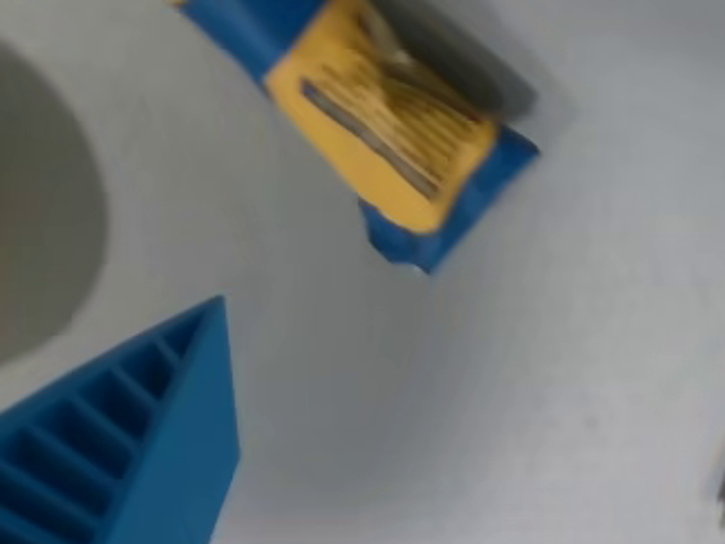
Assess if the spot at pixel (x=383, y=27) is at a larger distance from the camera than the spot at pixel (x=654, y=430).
no

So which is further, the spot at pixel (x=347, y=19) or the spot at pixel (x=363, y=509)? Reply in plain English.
The spot at pixel (x=363, y=509) is further.

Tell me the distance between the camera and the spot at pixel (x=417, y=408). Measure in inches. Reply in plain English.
13.7 in from the camera.

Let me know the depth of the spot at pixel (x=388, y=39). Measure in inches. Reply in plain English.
11.6 in, roughly.

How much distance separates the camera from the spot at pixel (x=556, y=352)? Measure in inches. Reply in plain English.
Maybe 13.3 in.

